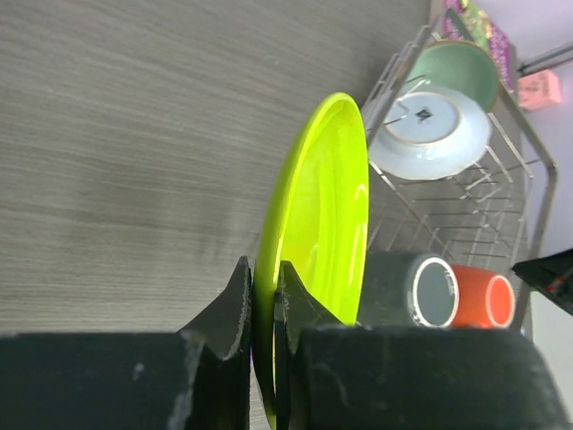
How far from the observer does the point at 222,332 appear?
8.0cm

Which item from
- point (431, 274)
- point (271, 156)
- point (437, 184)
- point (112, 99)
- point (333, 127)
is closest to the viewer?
point (333, 127)

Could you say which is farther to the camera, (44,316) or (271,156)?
(271,156)

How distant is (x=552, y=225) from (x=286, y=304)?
86.9cm

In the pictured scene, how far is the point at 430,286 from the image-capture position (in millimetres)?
378

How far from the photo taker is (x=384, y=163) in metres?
0.451

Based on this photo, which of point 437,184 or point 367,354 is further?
point 437,184

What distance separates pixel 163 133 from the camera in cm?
36.0

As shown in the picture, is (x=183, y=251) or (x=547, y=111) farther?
(x=547, y=111)

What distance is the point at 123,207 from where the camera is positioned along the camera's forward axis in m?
0.332

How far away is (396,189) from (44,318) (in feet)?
1.428

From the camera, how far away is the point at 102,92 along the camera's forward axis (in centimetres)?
33.4

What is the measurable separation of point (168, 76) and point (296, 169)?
0.300 meters

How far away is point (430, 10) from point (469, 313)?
50.2cm

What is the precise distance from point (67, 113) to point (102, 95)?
35mm

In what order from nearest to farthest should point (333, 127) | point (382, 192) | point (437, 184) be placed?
1. point (333, 127)
2. point (382, 192)
3. point (437, 184)

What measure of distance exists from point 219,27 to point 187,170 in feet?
0.537

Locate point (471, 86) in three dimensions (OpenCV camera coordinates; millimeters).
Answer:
(227, -158, 484)

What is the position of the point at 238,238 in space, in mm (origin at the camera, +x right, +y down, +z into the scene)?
(-48, 24, 391)

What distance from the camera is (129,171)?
0.339m

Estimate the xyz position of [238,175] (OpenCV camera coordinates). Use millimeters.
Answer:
(-49, -41, 401)

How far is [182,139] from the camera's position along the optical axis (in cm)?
37.1

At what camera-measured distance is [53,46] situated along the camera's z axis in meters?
0.316
